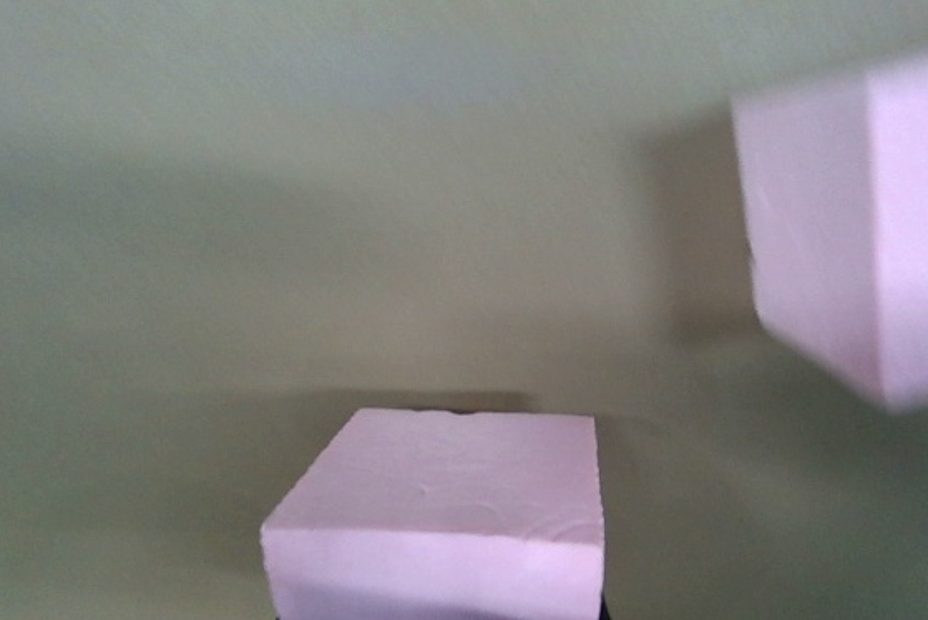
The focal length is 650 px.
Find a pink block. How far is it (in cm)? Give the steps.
Location: (437, 547)
Opposite edges: (270, 589), (599, 601)
Apparent size = √((599 - 270)² + (601 - 589)²) = 329 px
Real size ≈ 6.2 cm
Depth = focal length × real size / apparent size = 650 × 6.2 / 329 = 12.2 cm
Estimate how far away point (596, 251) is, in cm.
17.7
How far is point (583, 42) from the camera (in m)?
0.159
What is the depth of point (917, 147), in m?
0.110
